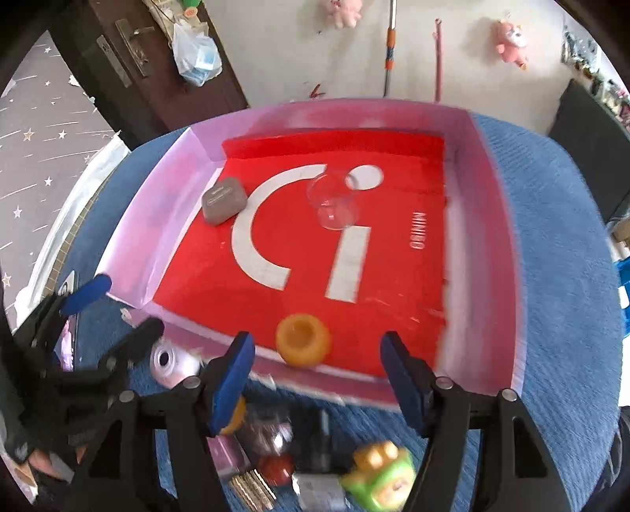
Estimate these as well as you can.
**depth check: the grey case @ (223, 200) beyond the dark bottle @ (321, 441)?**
yes

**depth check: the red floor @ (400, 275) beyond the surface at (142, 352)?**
yes

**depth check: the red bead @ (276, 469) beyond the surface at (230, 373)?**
yes

